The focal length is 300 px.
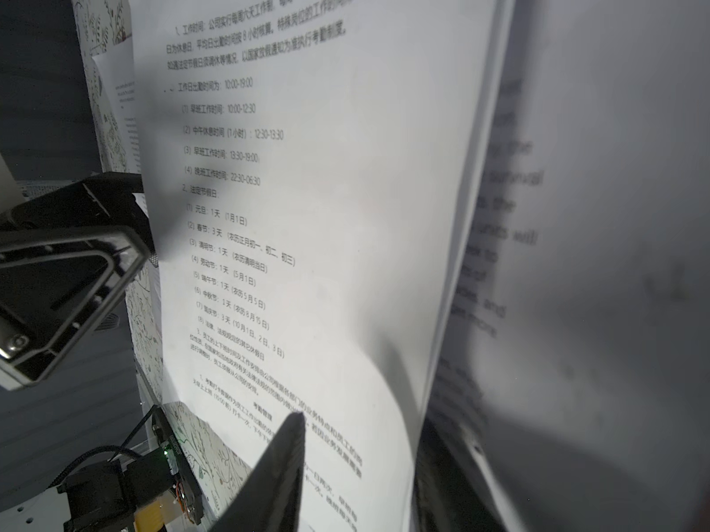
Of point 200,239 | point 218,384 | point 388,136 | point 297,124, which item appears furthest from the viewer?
point 218,384

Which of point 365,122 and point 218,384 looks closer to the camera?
point 365,122

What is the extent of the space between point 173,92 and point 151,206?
0.222 feet

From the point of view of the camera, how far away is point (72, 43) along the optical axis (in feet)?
1.606

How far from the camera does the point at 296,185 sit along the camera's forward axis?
0.371 feet

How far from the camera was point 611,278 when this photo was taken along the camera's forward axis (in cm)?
6.0

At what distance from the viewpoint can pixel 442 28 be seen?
0.067 m

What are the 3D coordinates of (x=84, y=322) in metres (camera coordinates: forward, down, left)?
(0.136, 0.024, 0.122)

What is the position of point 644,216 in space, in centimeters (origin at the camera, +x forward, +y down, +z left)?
(5.4, -0.8, -5.3)

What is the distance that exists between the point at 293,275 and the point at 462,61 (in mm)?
92

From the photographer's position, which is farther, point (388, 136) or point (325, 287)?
point (325, 287)

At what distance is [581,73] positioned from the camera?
54 millimetres

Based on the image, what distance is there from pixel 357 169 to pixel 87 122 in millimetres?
680

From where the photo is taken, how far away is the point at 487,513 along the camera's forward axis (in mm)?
60

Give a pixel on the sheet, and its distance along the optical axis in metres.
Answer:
[338,207], 0.102 metres

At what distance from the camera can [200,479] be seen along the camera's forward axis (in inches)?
16.64

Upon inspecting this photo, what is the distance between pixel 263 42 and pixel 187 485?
0.560 m

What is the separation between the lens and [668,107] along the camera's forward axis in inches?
1.90
